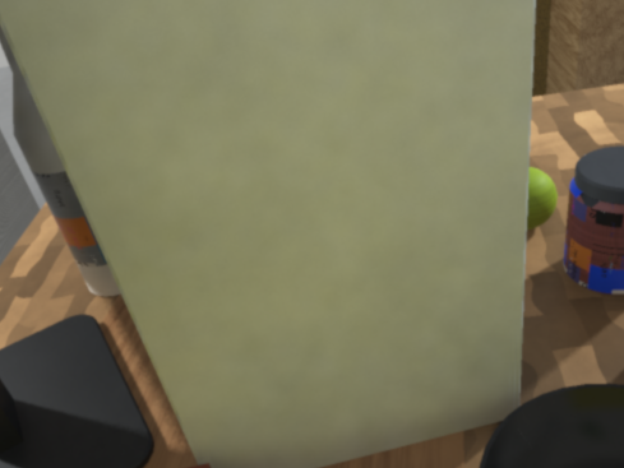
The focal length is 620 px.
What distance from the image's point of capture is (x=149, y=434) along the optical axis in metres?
0.474

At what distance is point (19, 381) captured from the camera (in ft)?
1.790

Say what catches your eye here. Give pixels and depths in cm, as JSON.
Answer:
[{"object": "jar", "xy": [616, 218], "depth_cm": 48.6}]

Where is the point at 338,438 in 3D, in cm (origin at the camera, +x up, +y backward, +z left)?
(-14.1, -42.3, -1.8)

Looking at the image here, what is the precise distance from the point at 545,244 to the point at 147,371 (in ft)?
1.292

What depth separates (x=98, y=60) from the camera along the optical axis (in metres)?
0.261

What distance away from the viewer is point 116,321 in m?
0.610

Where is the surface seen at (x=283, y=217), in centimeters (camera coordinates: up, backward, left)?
(0.8, -32.0, 1.5)

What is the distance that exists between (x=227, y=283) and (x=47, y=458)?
254mm

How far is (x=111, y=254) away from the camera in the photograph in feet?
1.024

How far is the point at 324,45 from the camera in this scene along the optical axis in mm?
276

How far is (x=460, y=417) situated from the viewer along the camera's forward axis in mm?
434

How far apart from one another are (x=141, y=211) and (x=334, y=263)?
0.355 feet

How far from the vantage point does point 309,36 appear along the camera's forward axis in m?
0.273
